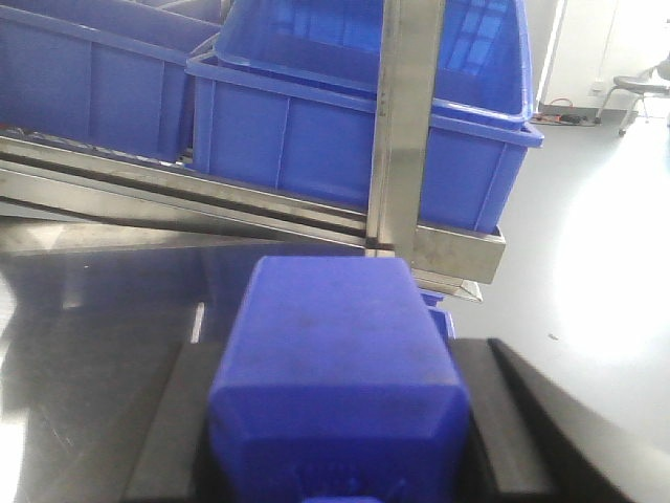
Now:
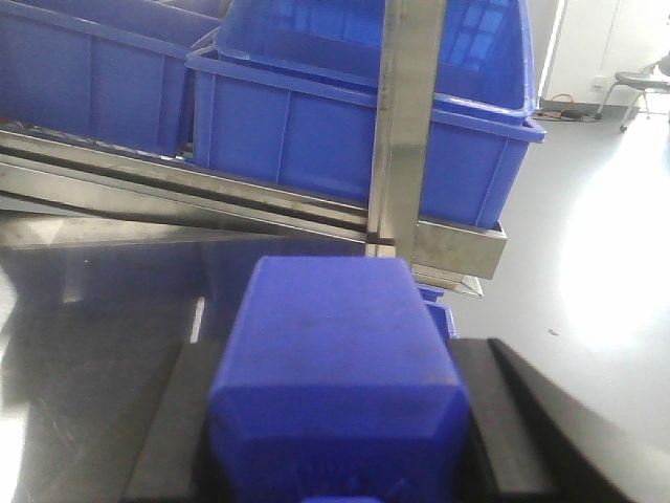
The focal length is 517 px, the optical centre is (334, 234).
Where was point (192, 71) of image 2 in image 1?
[191, 77]
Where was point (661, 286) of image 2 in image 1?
[660, 290]
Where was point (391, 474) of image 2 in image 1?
moved
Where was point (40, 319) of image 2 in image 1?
[40, 324]
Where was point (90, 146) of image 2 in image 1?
[90, 152]
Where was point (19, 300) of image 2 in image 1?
[18, 306]
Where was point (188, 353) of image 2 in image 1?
on the gripper
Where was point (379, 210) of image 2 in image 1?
[378, 214]
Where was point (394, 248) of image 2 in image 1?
[393, 253]
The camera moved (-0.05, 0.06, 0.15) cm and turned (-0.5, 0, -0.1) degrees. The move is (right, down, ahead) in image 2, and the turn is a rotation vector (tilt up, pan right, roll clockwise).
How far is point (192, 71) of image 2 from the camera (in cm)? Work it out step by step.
In image 1: (191, 77)
Lens distortion: small
Without the rotation = (191, 77) rotated by (0.5, 0, 0.1) degrees = (191, 72)
Shift in x = 191 - 192 = -1 px, too small to triangulate
Depth ≈ 75.4 cm
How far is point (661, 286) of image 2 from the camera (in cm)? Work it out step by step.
In image 1: (660, 290)
Lens distortion: small
Without the rotation = (660, 290) rotated by (0.5, 0, 0.1) degrees = (660, 286)
Shift in x = 660 - 661 = -1 px, too small to triangulate
Depth ≈ 200.4 cm
